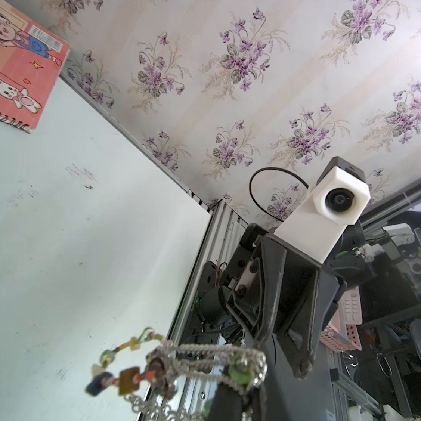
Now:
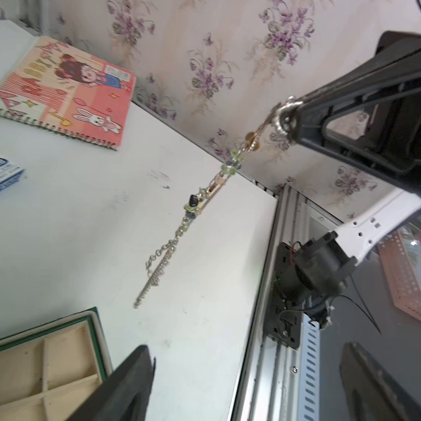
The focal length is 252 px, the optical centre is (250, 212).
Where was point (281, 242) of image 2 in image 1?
[209, 261]
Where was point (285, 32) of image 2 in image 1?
[243, 59]
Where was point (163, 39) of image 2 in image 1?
[112, 20]
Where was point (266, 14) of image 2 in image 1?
[227, 35]
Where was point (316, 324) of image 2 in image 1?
[230, 346]
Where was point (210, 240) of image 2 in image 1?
[132, 253]
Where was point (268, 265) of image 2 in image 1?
[191, 283]
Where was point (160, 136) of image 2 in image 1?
[90, 126]
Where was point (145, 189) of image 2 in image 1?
[61, 186]
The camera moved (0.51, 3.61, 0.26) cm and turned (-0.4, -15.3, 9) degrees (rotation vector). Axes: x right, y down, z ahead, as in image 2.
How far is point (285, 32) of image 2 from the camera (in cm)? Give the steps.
In image 1: (243, 59)
Lens distortion: small, but non-square pixels can throw off triangulation
Depth by eye ≈ 53.7 cm
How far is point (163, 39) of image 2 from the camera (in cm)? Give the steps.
In image 1: (112, 20)
Lens distortion: small, but non-square pixels can throw off triangulation
Depth by eye ≈ 59.3 cm
